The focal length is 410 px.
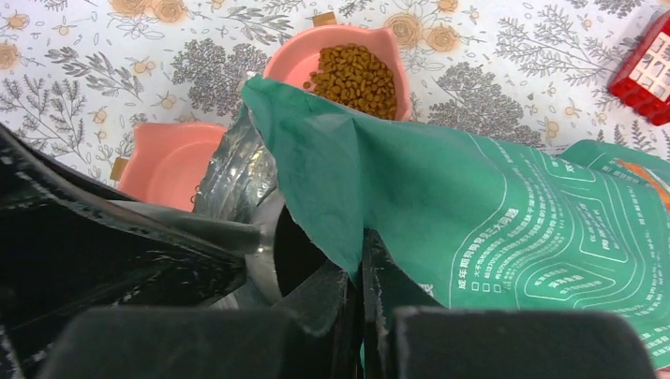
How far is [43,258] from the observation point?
106mm

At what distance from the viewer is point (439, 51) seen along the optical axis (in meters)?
0.403

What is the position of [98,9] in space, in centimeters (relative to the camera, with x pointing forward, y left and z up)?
(43.0, 24.1, 18.5)

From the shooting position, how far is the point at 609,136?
383 mm

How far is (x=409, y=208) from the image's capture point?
0.149m

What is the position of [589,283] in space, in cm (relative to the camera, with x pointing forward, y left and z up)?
(15.7, -10.4, -3.8)

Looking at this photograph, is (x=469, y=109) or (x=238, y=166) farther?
(x=469, y=109)

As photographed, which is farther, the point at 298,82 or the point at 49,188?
the point at 298,82

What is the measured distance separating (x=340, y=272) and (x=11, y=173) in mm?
76

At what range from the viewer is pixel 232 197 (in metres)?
0.199

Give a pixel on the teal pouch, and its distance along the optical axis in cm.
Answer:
(525,214), 14.7 cm

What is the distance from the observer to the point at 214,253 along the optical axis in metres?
0.153

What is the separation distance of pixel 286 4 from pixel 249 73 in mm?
82

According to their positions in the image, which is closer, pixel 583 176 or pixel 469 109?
pixel 583 176

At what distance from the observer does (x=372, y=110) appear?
14.25 inches

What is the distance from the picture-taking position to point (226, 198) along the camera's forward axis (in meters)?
0.199

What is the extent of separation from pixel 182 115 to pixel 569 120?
0.385m
